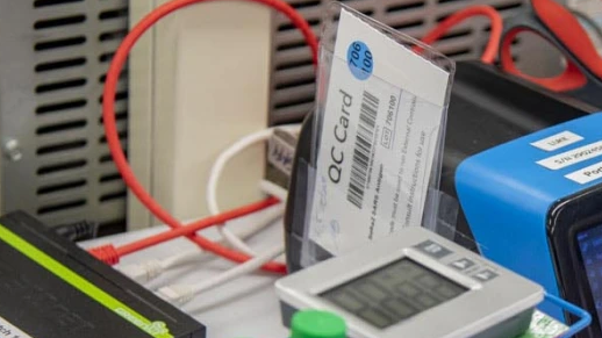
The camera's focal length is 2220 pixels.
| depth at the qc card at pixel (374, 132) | 100.5 centimetres |
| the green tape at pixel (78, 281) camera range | 106.9 centimetres |
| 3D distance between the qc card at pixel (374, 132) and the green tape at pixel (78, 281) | 17.3 centimetres |
